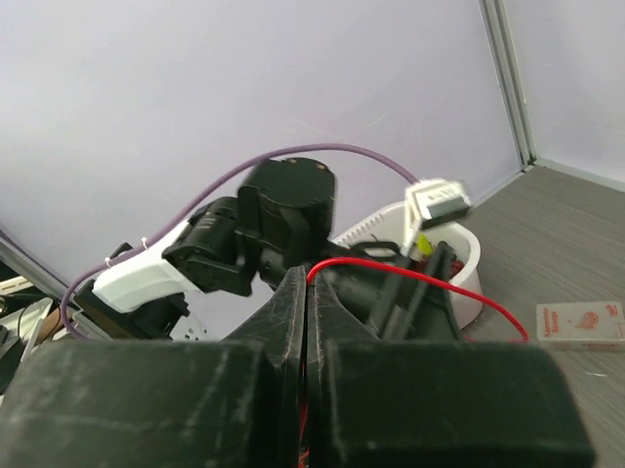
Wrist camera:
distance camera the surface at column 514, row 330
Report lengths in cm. 63.6 centimeters
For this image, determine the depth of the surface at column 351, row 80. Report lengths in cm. 75.1 centimeters
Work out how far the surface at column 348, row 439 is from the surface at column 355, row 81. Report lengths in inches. 31.3 inches
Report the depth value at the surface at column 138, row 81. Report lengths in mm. 640 millimeters
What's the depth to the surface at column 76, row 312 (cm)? 46.1 centimeters
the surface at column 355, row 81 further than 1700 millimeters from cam no
